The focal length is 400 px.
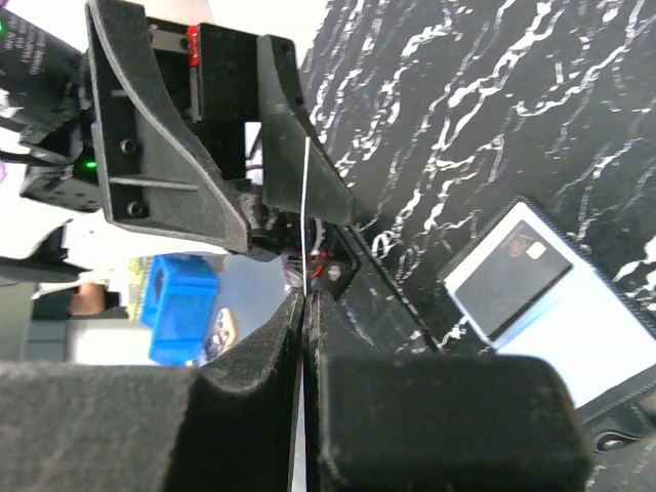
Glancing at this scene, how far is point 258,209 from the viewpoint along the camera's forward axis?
458 mm

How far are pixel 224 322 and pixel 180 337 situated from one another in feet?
0.48

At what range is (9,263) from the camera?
1.439ft

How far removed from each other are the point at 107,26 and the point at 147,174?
0.205 feet

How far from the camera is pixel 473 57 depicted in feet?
1.25

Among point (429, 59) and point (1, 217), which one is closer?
point (1, 217)

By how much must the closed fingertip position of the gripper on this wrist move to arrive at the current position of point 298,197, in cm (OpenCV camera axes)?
(-0.9, -4.7, 8.3)

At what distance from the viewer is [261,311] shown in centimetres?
68.4

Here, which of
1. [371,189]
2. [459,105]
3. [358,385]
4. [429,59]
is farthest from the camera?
[371,189]

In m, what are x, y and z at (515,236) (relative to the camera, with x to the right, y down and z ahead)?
(0.144, -0.010, 0.310)

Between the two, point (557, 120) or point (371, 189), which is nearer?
point (557, 120)

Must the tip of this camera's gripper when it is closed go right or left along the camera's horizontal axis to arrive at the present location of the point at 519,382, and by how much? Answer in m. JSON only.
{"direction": "right", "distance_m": 0.024}

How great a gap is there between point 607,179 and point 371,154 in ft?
0.87

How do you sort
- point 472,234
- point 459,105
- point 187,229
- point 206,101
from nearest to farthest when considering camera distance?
point 187,229
point 206,101
point 472,234
point 459,105

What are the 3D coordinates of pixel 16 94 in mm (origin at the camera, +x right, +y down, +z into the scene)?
(-167, -83, 214)

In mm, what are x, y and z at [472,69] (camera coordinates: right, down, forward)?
(136, -171, 380)

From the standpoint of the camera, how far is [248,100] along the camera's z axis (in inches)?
9.33

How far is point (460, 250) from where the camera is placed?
36.6 cm

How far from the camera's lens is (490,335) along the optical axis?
31.6cm

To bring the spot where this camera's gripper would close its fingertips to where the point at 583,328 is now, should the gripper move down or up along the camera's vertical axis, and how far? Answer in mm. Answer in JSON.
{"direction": "down", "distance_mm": 35}

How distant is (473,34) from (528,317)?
0.891 feet

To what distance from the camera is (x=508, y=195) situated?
1.095 ft

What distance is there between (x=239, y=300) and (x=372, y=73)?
470mm

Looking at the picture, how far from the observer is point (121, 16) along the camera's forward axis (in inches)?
6.62

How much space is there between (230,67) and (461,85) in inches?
9.94

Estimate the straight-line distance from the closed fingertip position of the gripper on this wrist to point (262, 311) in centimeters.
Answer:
54.7
